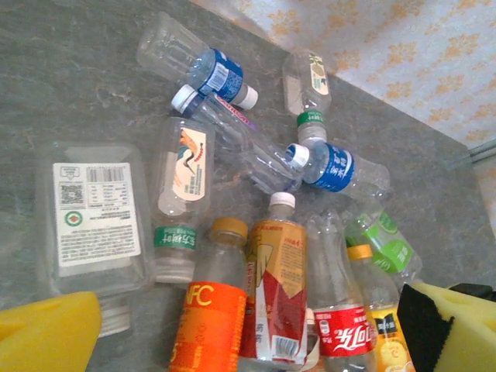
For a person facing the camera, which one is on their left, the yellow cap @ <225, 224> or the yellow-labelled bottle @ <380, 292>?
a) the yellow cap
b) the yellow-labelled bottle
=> b
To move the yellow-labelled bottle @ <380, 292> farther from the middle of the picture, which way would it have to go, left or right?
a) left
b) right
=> b
